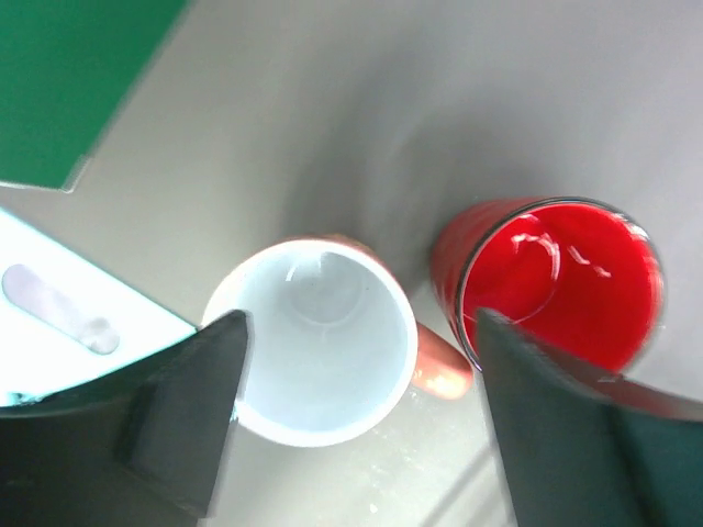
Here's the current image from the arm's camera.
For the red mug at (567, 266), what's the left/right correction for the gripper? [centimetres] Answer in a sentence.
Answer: Relative to the jaws, the side-to-side position of the red mug at (567, 266) is 11.7 centimetres to the right.
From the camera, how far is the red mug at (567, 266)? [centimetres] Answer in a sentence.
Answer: Along the camera's viewing axis, the red mug at (567, 266) is 24.1 centimetres out.
